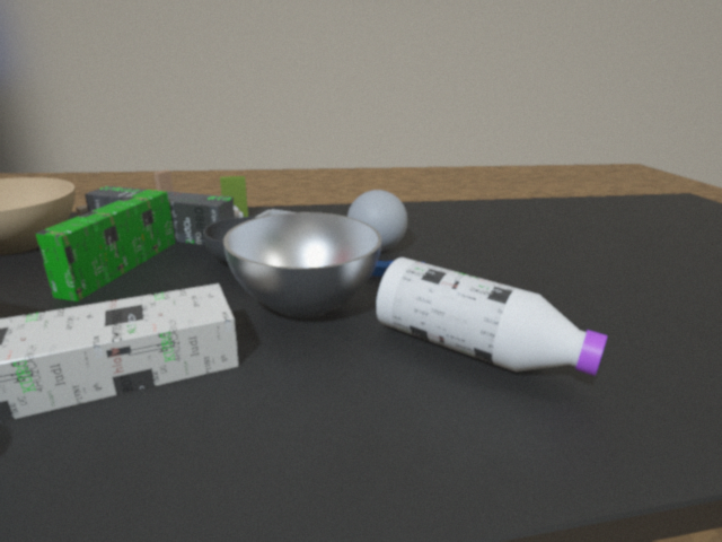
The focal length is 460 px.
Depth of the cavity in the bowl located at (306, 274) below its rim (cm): 6.3
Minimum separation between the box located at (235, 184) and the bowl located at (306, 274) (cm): 20.5
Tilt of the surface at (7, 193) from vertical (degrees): 20
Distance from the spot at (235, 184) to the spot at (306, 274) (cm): 34.7
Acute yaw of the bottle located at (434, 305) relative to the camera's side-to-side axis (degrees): 33
